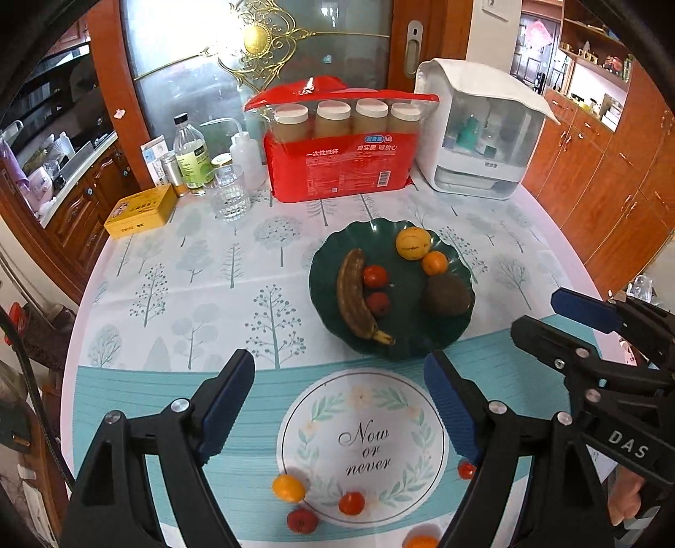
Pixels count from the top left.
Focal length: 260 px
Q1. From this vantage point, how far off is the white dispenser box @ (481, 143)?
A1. 40.9 cm

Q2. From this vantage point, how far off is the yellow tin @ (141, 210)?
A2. 42.6 cm

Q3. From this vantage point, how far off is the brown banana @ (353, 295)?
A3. 32.5 cm

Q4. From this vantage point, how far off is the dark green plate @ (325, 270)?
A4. 36.5 cm

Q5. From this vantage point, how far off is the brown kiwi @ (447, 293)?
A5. 30.6 cm

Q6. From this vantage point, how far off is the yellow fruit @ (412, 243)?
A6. 36.3 cm

